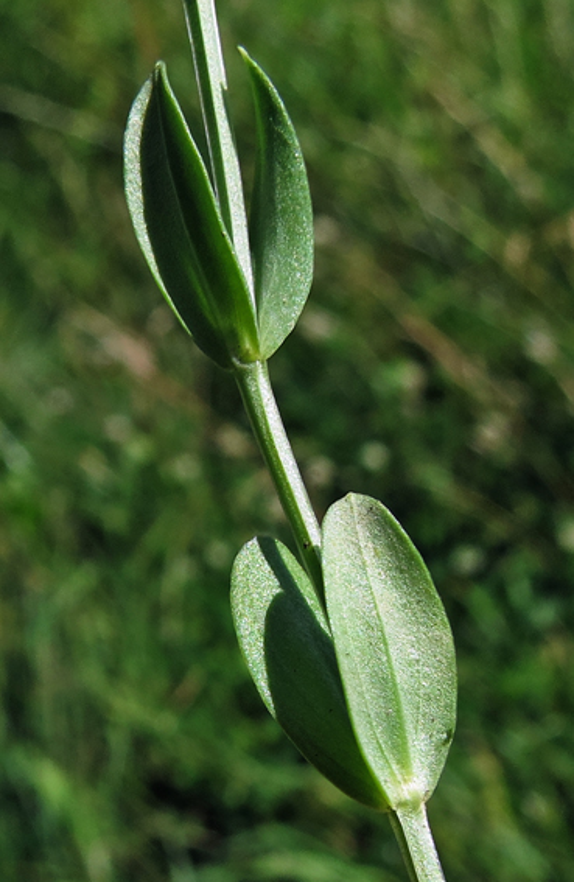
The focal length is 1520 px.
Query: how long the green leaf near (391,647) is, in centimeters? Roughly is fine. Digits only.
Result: 2
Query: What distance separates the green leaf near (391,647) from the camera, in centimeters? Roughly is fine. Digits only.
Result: 10
